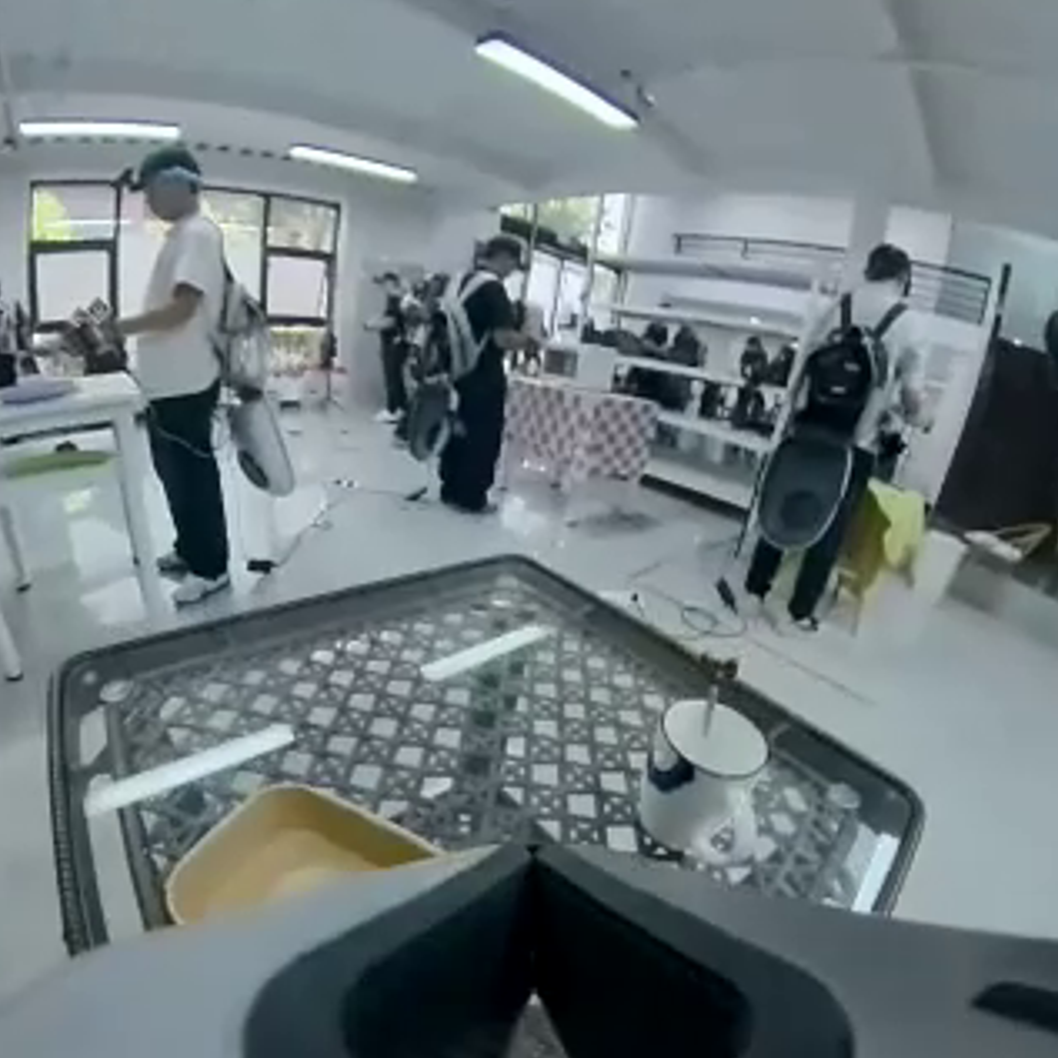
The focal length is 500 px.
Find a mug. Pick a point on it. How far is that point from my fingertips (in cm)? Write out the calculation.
Where the fingertips would meet: at (562, 834), depth ≈ 11.0 cm
Mug: at (705, 762), depth ≈ 30.2 cm
Forward = object depth − fingertip depth = 30.2 − 11.0 = 19.2 cm
Right of the fingertips ≈ 10.5 cm
Down from the fingertips ≈ 4.8 cm
Total distance = √(forward² + right² + down²) = √(19.2² + 10.5² + 4.8²) = 22.4 cm
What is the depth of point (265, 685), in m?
0.445
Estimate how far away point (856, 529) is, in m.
2.178
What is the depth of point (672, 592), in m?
2.396
